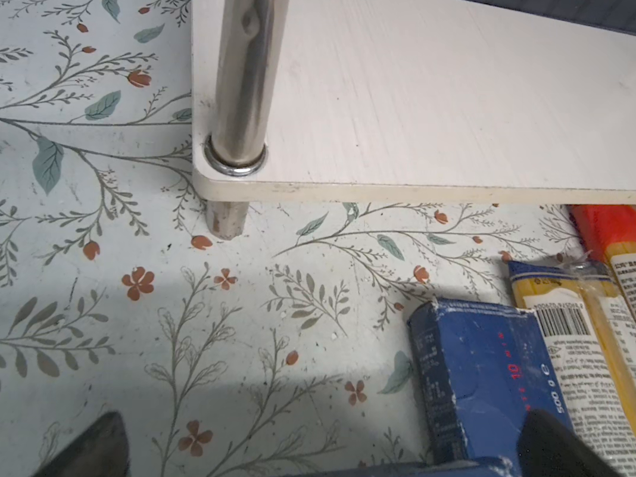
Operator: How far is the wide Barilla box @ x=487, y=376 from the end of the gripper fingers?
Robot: 14.1 centimetres.
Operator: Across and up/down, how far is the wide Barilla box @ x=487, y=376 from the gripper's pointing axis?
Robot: Right: 8.5 centimetres / down: 7.7 centimetres.
